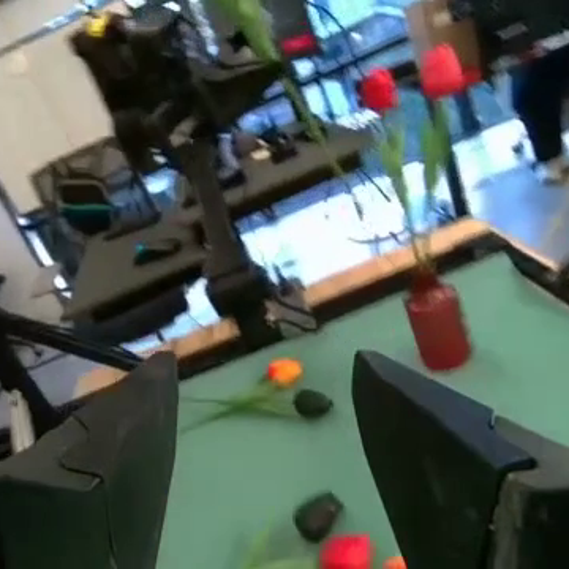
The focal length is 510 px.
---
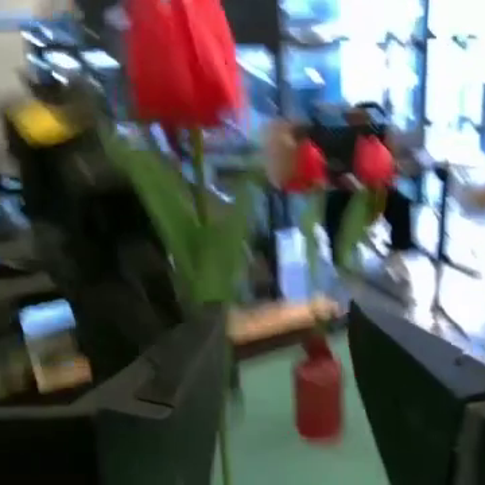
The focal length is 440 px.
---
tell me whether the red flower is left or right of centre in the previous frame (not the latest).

right

